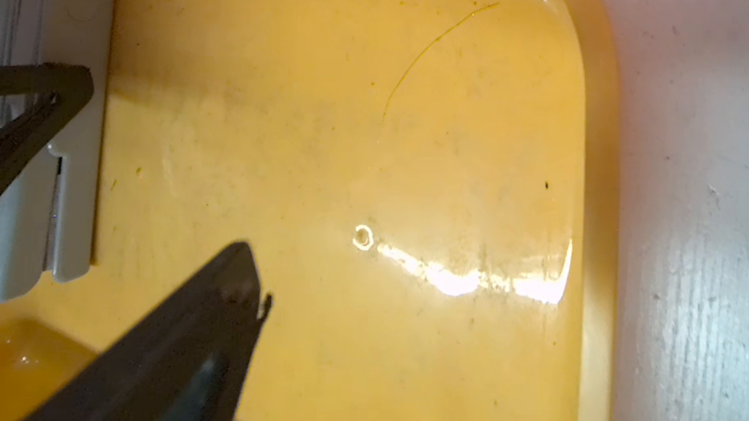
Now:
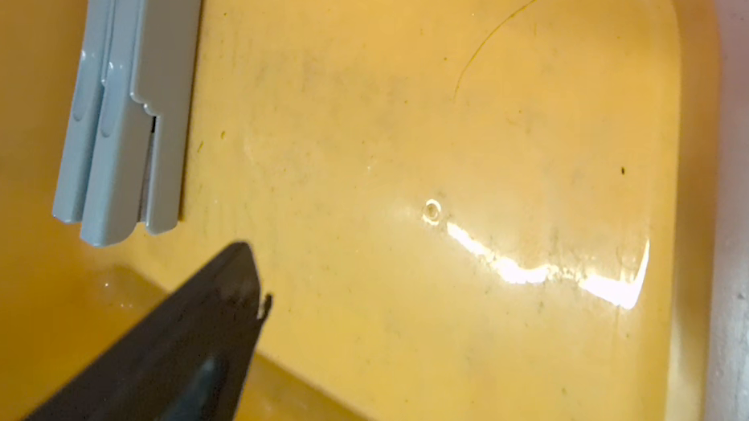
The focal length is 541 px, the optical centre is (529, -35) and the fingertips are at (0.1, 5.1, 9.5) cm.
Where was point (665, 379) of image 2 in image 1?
[582, 381]
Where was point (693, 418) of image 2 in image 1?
[614, 416]
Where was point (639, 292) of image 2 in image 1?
[562, 300]
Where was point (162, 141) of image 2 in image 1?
[70, 182]
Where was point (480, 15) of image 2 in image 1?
[405, 39]
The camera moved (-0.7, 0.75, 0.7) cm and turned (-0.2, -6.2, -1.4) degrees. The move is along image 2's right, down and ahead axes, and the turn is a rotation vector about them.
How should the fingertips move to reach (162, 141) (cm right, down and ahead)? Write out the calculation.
Same point in image 1: (70, 182)
Lens distortion: small, but non-square pixels can throw off triangulation
Depth: about 28.1 cm
Right of the camera: about -19.1 cm
Down from the camera: about 8.5 cm
Offset = (right, down, depth) - fingertips = (-19.1, 8.5, 28.1) - (0.1, 5.1, 9.5) = (-19.2, 3.4, 18.6) cm
Between the fingers? no
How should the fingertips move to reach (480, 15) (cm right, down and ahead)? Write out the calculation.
Same point in image 1: (405, 39)
Lens distortion: small, but non-square pixels can throw off triangulation
Depth: about 21.7 cm
Right of the camera = (x - centre x) * depth / focal length = (480 - 529) * 21.7 / 541 = -2.0 cm
Down from the camera = (y - centre y) * depth / focal length = (15 - (-35)) * 21.7 / 541 = 2.0 cm
Offset = (right, down, depth) - fingertips = (-2.0, 2.0, 21.7) - (0.1, 5.1, 9.5) = (-2.1, -3.1, 12.2) cm
Between the fingers? no
